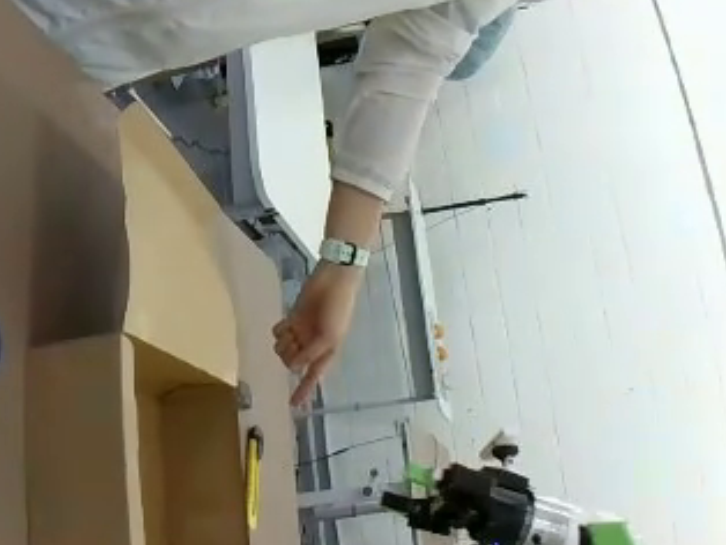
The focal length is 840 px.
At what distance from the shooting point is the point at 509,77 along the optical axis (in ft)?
16.24

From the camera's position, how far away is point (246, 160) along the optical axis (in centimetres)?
136.0

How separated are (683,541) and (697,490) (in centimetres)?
27.7

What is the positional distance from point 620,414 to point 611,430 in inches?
3.93

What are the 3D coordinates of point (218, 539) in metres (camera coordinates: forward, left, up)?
(0.759, 0.137, -0.253)

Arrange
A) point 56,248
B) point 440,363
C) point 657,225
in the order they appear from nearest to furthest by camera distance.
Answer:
point 56,248
point 440,363
point 657,225

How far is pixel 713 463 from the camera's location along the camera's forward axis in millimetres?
4077

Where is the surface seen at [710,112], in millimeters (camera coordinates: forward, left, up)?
(4615, -2054, 968)

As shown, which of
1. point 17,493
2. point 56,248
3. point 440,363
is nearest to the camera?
point 17,493

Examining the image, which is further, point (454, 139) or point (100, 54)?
point (454, 139)

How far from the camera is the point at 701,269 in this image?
172.33 inches

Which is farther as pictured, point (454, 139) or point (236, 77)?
point (454, 139)

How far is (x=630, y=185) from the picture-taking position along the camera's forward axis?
4.60 meters

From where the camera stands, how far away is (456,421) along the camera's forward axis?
4424 millimetres

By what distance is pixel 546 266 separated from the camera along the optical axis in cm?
457.4

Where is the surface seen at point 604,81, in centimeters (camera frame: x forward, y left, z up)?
(481.2, -144.8, 115.4)

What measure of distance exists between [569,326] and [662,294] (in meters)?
0.55

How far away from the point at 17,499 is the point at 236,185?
879 mm

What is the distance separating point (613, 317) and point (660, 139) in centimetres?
110.7

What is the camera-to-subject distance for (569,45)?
492.6cm

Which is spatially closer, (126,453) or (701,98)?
(126,453)

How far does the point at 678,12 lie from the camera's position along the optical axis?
15.847 feet

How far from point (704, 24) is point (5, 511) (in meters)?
5.16
